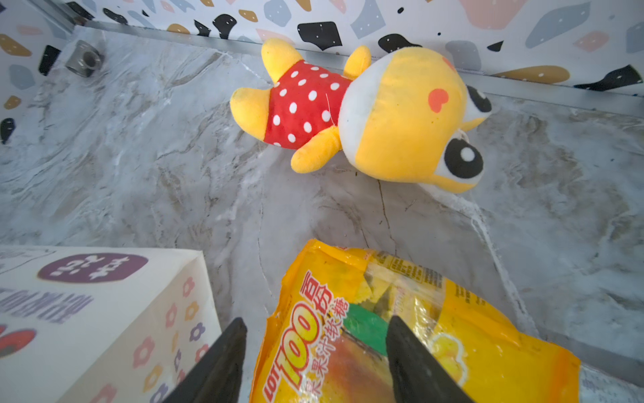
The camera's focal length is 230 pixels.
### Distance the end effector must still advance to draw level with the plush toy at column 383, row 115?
98 mm or so.

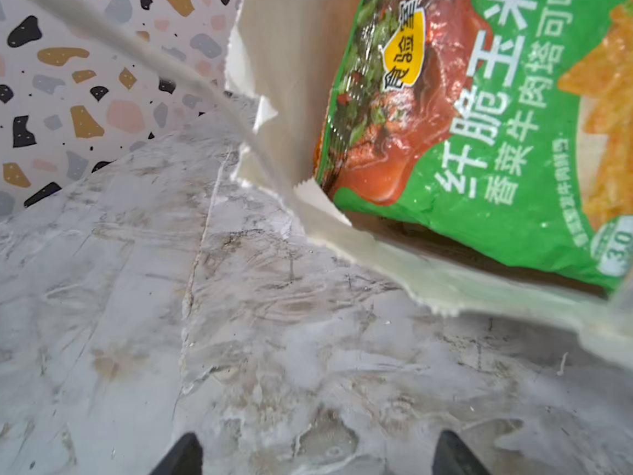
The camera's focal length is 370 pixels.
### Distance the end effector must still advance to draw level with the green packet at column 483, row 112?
75 mm or so.

